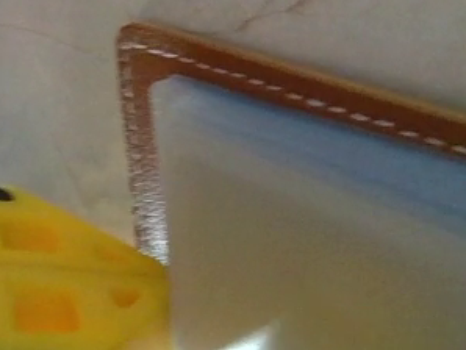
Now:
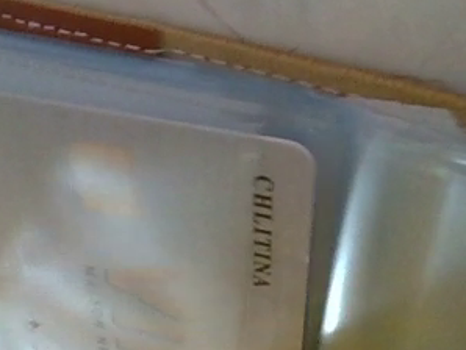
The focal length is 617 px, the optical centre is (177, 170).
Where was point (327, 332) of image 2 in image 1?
out of view
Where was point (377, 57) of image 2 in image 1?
out of view
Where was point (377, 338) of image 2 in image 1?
out of view
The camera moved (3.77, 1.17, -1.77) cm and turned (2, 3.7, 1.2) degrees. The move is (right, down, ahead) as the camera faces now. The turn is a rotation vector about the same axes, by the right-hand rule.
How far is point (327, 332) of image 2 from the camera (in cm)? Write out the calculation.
In image 1: out of view, so can't triangulate
Depth by eye ≈ 8.2 cm
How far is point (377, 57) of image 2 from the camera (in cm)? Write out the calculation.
In image 1: out of view, so can't triangulate
Depth by eye ≈ 6.7 cm
